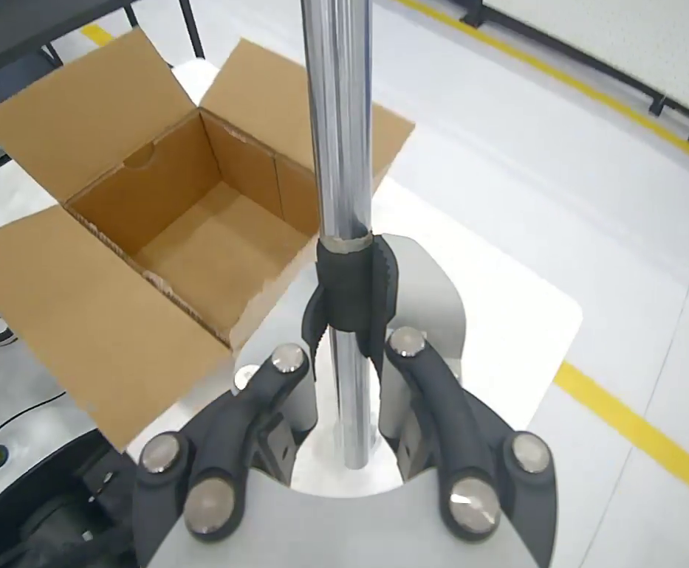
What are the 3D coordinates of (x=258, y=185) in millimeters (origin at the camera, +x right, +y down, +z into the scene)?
(-144, -151, 574)

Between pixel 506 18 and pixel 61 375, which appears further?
pixel 506 18

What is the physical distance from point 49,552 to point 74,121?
2.609 ft

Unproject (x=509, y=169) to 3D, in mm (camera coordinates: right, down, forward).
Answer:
(751, -500, 1547)

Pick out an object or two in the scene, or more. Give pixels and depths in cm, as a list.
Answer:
- box (195, 210): 61.2 cm
- rod (334, 77): 8.2 cm

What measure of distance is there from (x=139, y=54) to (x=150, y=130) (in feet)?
0.33

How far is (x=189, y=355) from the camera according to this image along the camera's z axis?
1.159 feet

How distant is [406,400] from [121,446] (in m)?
0.30

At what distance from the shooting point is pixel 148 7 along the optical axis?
6.550 ft

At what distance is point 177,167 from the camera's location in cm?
54.6

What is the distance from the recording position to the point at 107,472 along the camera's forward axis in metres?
0.81

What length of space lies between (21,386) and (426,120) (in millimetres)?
1845

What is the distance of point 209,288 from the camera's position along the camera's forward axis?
55.4 centimetres

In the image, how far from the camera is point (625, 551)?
931mm

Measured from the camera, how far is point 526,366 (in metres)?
0.53

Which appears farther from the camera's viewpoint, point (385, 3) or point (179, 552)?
point (385, 3)

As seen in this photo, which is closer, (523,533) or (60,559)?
(523,533)

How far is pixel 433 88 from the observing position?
178.9cm
